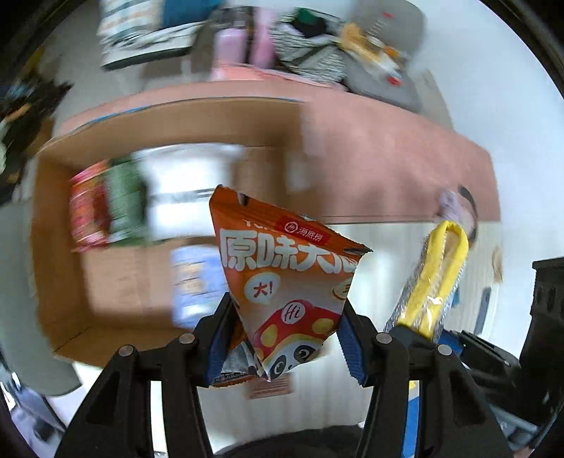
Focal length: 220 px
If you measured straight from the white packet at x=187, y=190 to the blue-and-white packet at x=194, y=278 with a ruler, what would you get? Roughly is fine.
4 inches

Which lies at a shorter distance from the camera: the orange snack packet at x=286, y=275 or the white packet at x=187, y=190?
The orange snack packet

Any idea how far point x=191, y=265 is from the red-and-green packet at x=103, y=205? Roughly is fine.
6 inches

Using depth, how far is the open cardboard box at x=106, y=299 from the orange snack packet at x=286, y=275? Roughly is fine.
12 inches

